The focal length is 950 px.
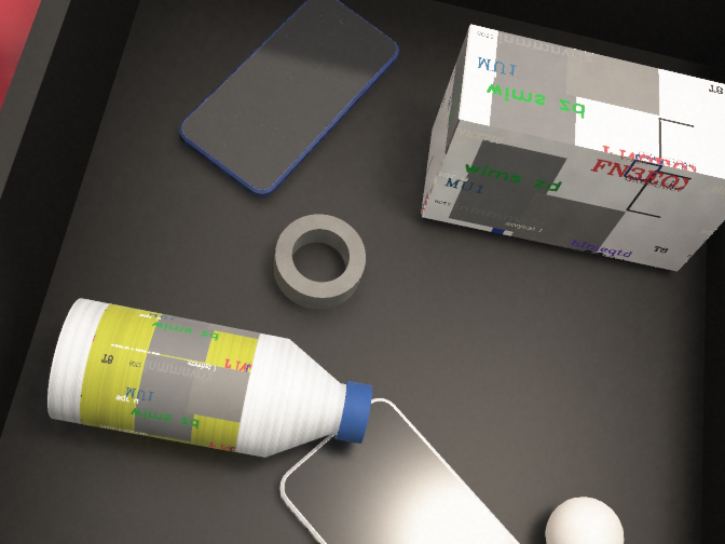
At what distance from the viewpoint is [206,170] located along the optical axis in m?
0.557

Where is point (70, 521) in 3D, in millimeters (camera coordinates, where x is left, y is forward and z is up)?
(144, 475, -124)

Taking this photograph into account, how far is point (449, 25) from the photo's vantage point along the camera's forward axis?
620mm

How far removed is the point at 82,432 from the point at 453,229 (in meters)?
0.237

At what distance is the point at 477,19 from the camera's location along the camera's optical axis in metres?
0.625

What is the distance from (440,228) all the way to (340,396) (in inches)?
5.47

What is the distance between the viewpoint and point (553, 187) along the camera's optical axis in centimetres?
51.3

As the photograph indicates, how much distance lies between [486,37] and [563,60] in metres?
0.044

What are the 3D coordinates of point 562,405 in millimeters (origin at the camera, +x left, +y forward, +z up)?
(-113, 533, -75)

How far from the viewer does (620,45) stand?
0.634 meters

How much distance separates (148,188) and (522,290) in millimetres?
225

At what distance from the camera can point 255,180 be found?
55.0cm

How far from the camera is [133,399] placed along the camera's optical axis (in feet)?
1.472

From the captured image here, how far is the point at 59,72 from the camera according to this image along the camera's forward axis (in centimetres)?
45.7

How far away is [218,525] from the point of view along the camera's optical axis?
1.588 feet

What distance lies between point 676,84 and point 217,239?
0.269m

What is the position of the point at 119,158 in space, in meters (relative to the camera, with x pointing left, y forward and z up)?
(0.140, 0.552, 0.066)
